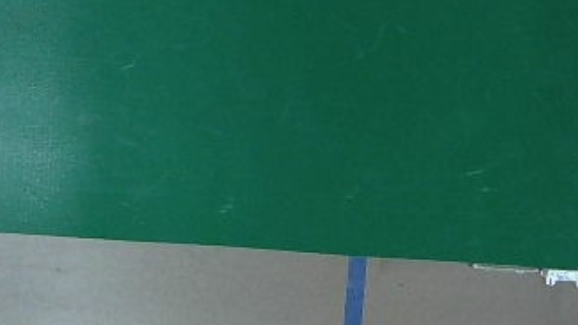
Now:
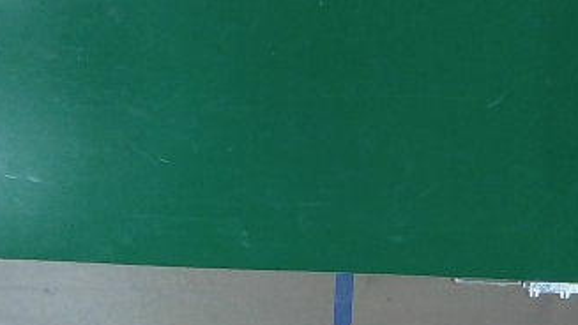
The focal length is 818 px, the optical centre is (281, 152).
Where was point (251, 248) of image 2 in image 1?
[271, 229]
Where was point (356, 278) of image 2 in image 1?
[369, 262]
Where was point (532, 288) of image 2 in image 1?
[550, 276]
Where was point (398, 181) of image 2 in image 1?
[419, 165]
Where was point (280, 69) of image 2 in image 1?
[304, 51]
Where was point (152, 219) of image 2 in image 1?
[172, 198]
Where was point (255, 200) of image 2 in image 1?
[276, 181]
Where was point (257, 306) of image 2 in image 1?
[269, 289]
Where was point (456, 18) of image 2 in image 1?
[482, 4]
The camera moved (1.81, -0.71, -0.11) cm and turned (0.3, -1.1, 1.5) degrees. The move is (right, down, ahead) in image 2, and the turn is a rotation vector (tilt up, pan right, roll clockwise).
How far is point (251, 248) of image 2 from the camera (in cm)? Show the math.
In image 1: (271, 229)
Lens distortion: small
Without the rotation = (271, 229) rotated by (-0.3, 1.1, -1.5) degrees = (289, 233)
Parallax in x = 289 - 251 = 38 px
Pixels from centre = 289 - 281 = 8 px
Depth = (focal length * move right - pixels from centre * move ahead) / parallax = (818 * 1.81 - 8 * (-0.11)) / 38 = (1480.58 - (-0.88)) / 38 = 1481.46 / 38 = 39.0 cm
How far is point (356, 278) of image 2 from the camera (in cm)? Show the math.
In image 1: (369, 262)
Lens distortion: small
Without the rotation = (369, 262) rotated by (-0.3, 1.1, -1.5) degrees = (388, 264)
Parallax in x = 388 - 356 = 32 px
Pixels from centre = 388 - 281 = 107 px
Depth = (focal length * move right - pixels from centre * move ahead) / parallax = (818 * 1.81 - 107 * (-0.11)) / 32 = (1480.58 - (-11.77)) / 32 = 1492.35 / 32 = 46.6 cm
